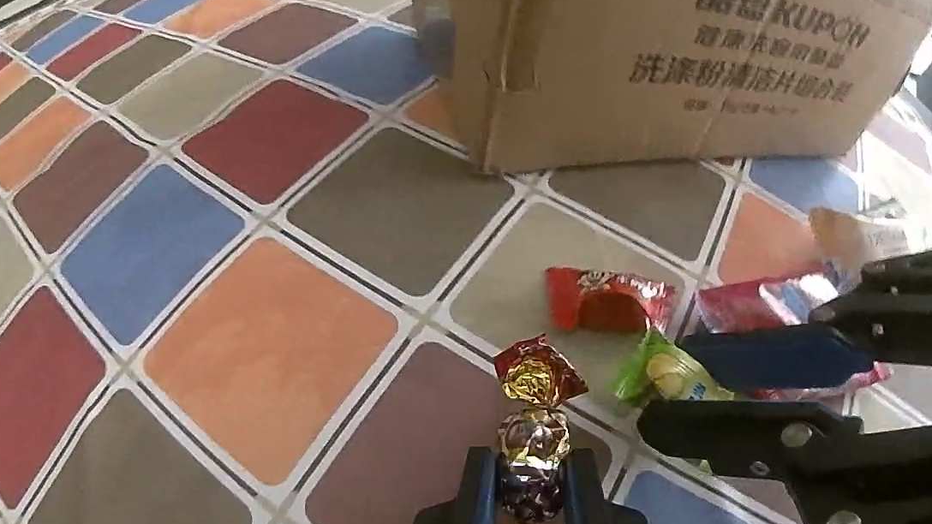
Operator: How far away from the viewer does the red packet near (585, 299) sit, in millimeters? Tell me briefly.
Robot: It's 169 millimetres away.
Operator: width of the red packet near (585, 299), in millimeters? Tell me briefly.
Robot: Close to 19 millimetres.
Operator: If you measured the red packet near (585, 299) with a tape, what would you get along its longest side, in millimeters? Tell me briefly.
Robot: Maybe 42 millimetres.
